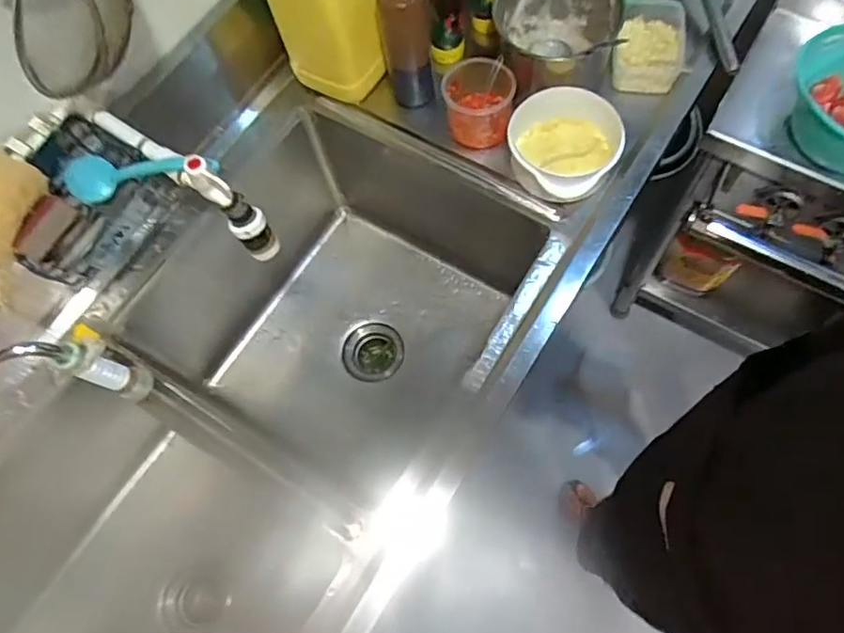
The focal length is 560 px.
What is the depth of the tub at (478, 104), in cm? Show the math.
Edge pixels: (478, 57), (478, 151)
Actual span ~ 13.3 cm
Apparent span = 151 - 57 = 94 px
Distance = focal length * actual span / apparent span = 560 * 13.3 / 94 = 79.2 cm
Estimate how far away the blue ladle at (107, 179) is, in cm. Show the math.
Edge pixels: (58, 176), (218, 176)
Actual span ~ 18.8 cm
Apparent span = 218 - 58 = 160 px
Distance = focal length * actual span / apparent span = 560 * 18.8 / 160 = 65.8 cm
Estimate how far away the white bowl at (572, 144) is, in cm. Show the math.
Edge pixels: (507, 144), (624, 144)
Actual span ~ 15.9 cm
Apparent span = 624 - 507 = 117 px
Distance = focal length * actual span / apparent span = 560 * 15.9 / 117 = 76.1 cm
